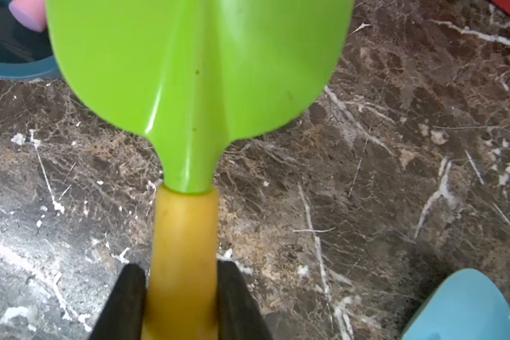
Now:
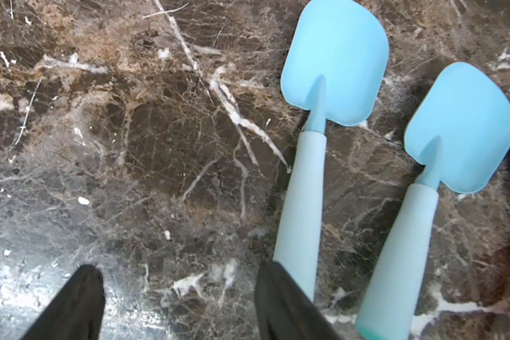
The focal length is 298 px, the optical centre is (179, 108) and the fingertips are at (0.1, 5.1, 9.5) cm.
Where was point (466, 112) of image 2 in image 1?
out of view
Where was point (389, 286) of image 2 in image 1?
out of view
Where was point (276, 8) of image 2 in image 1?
[412, 253]
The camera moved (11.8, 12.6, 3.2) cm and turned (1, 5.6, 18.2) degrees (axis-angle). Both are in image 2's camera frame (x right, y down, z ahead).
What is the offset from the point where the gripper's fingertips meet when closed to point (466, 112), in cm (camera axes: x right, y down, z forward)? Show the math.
In image 1: out of view, so can't triangulate
Estimated depth ≈ 21.7 cm
Right of the camera = (x - centre x) * depth / focal length = (466 - 179) * 21.7 / 298 = 20.9 cm
Down from the camera = (y - centre y) * depth / focal length = (112 - 108) * 21.7 / 298 = 0.3 cm
From the fingertips = (right, down, depth) - fingertips = (20.9, 0.3, 21.7) - (0.1, 5.1, 9.5) = (20.8, -4.8, 12.2) cm
If I closed now, would that point be between the fingertips? no
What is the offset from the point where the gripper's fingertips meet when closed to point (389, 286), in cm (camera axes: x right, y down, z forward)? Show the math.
In image 1: out of view, so can't triangulate
Estimated depth ≈ 18.1 cm
Right of the camera ≈ 12.8 cm
Down from the camera ≈ 10.1 cm
From the fingertips = (right, down, depth) - fingertips = (12.8, 10.1, 18.1) - (0.1, 5.1, 9.5) = (12.7, 5.0, 8.6) cm
If I closed now, would that point be between the fingertips? no
